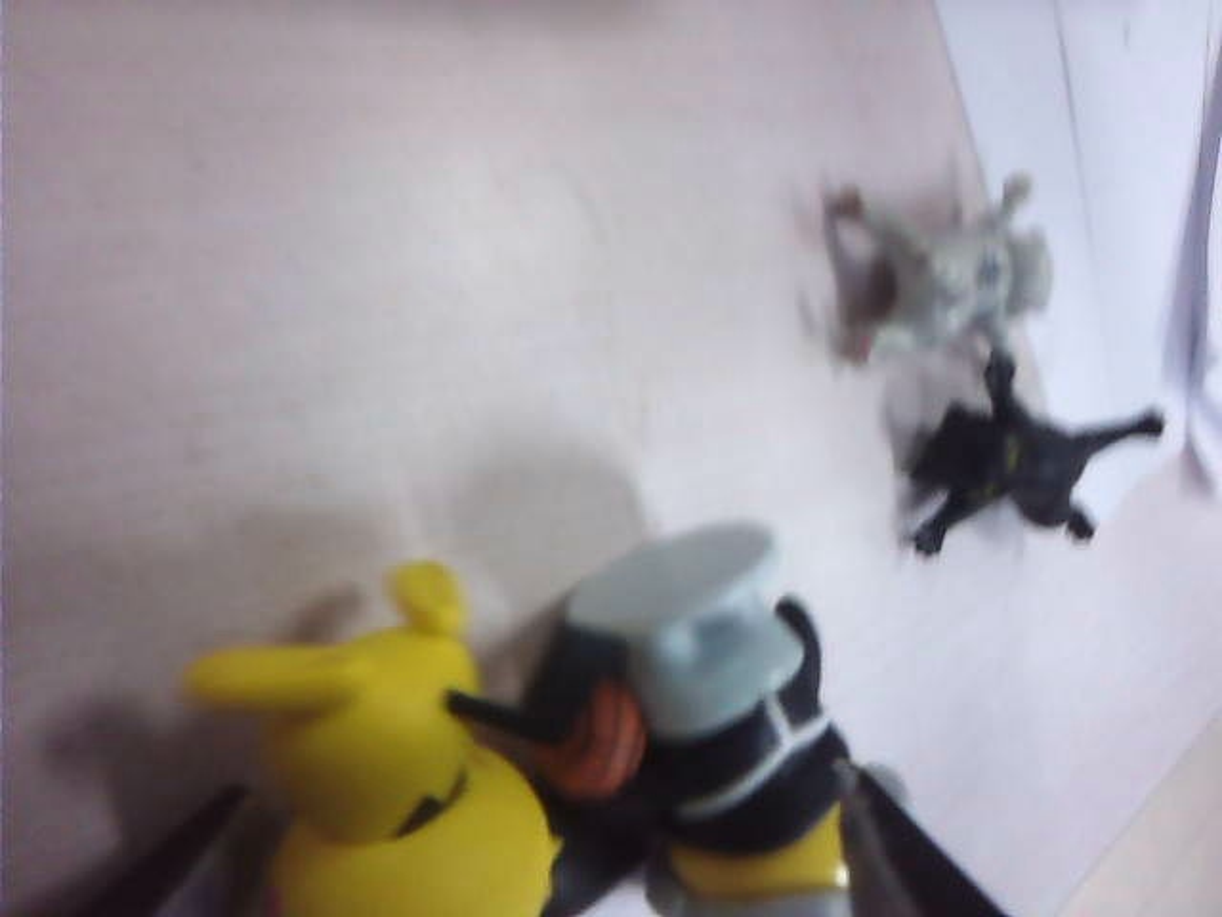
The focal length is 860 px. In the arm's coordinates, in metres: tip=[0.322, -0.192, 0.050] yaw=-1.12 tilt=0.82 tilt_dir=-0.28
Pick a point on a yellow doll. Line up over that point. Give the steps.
Yellow doll: at (373, 747)
Where the gripper would land: (538, 806)
Error right in the image ≈ -0.019 m
Error up in the image ≈ 0.009 m
Image right, in the arm's axes = (cos(yaw), sin(yaw)) = (cos(-1.12), sin(-1.12)) = (0.436, -0.900)
Image up, in the arm's axes = (-sin(yaw), cos(yaw)) = (0.900, 0.436)
Move = error right · image right + error up · image up = -0.019 · (0.436, -0.900) + 0.009 · (0.900, 0.436) = (0.000, 0.021) m
New position = tip + move = (0.322, -0.192) + (0.000, 0.021) = (0.322, -0.171) m
Length of the move = √(0.000² + 0.021²) = 0.021 m
Already lined up (within 0.02 m)? 0.021 ≥ 0.02, so no
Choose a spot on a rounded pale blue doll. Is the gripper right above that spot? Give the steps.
Rounded pale blue doll: at (697, 629)
Where the gripper would land: (538, 806)
Error right in the image ≈ 0.027 m
Error up in the image ≈ 0.017 m
Image right, in the arm's axes = (cos(yaw), sin(yaw)) = (cos(-1.12), sin(-1.12)) = (0.436, -0.900)
Image up, in the arm's axes = (-sin(yaw), cos(yaw)) = (0.900, 0.436)
Move = error right · image right + error up · image up = 0.027 · (0.436, -0.900) + 0.017 · (0.900, 0.436) = (0.027, -0.017) m
New position = tip + move = (0.322, -0.192) + (0.027, -0.017) = (0.349, -0.209) m
Length of the move = √(0.027² + (-0.017)²) = 0.032 m
Lined up (within 0.02 m)? 0.032 ≥ 0.02, so no
